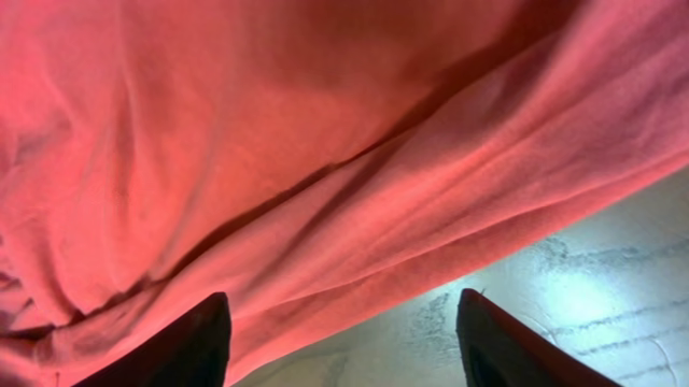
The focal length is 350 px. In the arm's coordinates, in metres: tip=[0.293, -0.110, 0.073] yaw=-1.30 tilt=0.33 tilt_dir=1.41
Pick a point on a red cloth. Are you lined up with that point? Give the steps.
Red cloth: at (293, 154)
Going straight down, the gripper lands at: (394, 215)
Gap right in the picture ≈ -0.052 m
Gap up in the picture ≈ 0.028 m
Picture right, in the arm's axes = (cos(yaw), sin(yaw)) = (cos(-1.30), sin(-1.30)) = (0.267, -0.964)
Picture up, in the arm's axes = (-sin(yaw), cos(yaw)) = (0.964, 0.267)
Move = gap right · picture right + gap up · picture up = -0.052 · (0.267, -0.964) + 0.028 · (0.964, 0.267) = (0.013, 0.058) m
New position = tip + move = (0.293, -0.110) + (0.013, 0.058) = (0.306, -0.052) m
Distance to move = √(0.013² + 0.058²) = 0.059 m
Lined up (within 0.02 m)? 0.059 ≥ 0.02, so no
